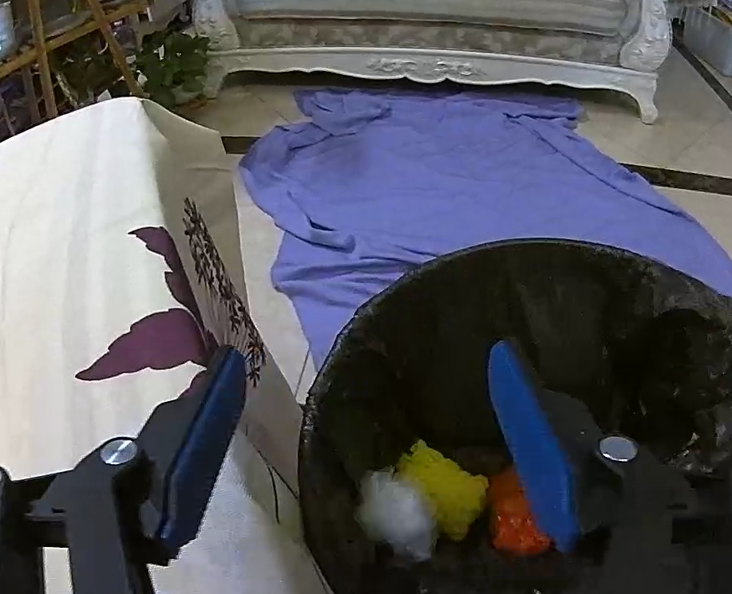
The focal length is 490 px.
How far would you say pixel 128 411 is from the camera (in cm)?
15.4

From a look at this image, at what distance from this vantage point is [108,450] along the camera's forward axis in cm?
7.5

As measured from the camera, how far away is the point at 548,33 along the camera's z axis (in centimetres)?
129.5

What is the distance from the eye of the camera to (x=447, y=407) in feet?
1.119

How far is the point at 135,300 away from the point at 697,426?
1.073 feet

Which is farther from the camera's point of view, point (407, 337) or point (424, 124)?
point (424, 124)

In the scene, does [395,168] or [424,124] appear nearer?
[395,168]

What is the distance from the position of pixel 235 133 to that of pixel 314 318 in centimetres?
80.1

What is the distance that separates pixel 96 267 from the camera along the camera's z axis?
20.1 cm

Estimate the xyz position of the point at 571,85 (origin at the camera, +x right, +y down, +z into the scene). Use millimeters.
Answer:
(689, -686, 1418)

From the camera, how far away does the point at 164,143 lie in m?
0.289

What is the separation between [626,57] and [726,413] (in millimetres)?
1483

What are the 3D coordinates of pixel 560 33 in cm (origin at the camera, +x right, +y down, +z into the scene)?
(61.7, -80.7, 128.1)

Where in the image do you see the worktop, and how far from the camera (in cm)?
(40, 255), 21.0 cm

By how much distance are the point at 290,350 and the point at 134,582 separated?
886 mm

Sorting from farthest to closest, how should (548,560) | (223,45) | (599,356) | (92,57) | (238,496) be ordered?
(223,45), (92,57), (599,356), (548,560), (238,496)

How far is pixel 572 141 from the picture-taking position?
1327 millimetres

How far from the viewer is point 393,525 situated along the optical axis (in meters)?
0.292
